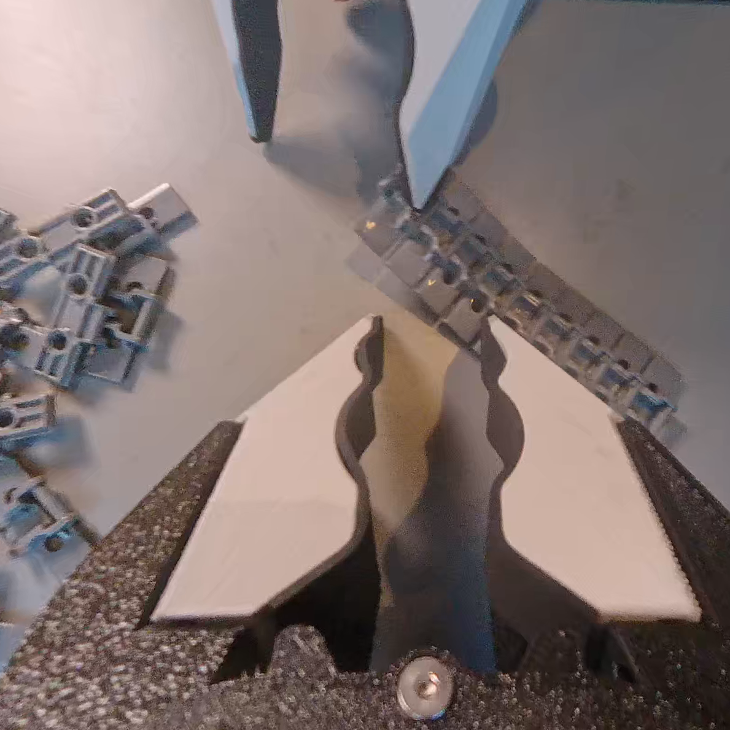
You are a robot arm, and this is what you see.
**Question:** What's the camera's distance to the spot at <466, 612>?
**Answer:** 14.0 cm

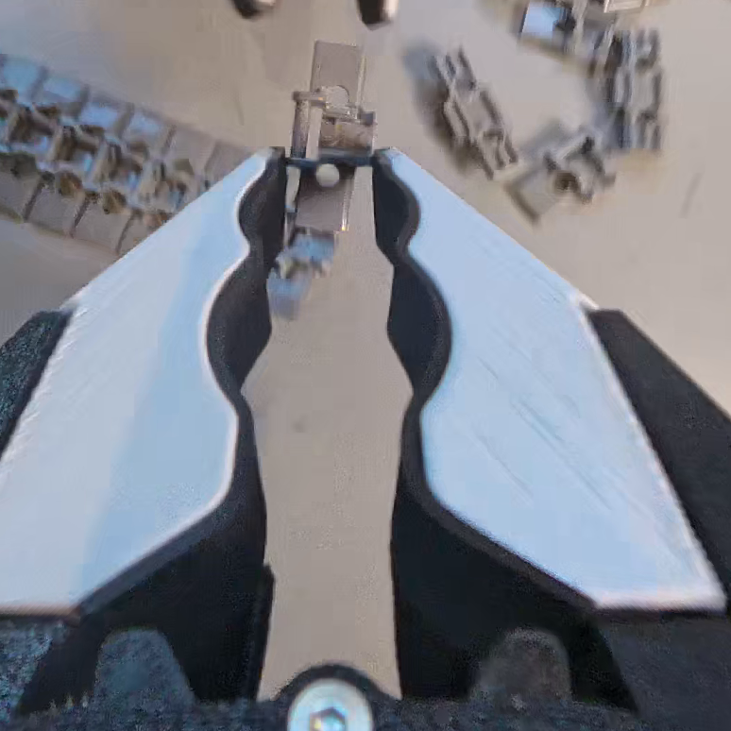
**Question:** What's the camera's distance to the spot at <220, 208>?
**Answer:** 11.1 cm

